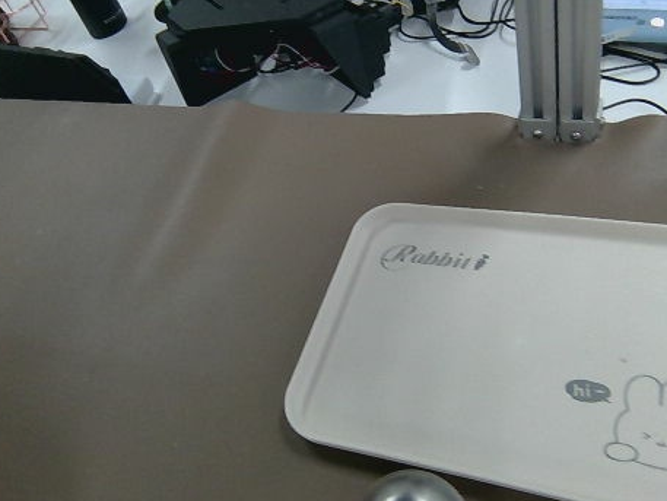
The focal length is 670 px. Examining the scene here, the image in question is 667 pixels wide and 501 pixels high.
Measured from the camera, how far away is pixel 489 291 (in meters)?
0.51

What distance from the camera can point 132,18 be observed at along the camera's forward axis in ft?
3.96

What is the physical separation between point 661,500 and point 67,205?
24.14 inches

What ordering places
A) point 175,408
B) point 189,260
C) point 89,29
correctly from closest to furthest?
1. point 175,408
2. point 189,260
3. point 89,29

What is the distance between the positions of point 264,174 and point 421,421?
315 millimetres

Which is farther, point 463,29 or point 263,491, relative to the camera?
point 463,29

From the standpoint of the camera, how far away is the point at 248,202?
0.65 m

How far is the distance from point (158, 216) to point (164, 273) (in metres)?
0.08

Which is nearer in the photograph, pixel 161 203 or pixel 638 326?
pixel 638 326

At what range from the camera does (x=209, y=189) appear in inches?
26.84

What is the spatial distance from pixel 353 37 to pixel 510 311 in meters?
0.46

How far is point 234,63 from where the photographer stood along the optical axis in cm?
94.3

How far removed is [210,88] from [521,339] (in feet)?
2.08

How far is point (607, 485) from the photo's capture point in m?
0.40

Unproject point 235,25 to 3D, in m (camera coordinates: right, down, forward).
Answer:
(-0.121, -0.278, 0.841)

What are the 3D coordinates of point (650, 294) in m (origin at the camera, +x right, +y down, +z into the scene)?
(0.226, 0.031, 0.476)

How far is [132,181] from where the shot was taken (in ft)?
2.37

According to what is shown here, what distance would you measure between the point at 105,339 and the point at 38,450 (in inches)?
4.04

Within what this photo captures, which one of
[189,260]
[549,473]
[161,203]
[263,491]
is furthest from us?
[161,203]

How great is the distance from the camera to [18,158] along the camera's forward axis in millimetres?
808

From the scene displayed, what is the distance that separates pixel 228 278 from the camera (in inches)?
23.52

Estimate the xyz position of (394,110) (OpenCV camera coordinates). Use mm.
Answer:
(78, -178, 855)

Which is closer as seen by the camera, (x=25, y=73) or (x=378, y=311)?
(x=378, y=311)
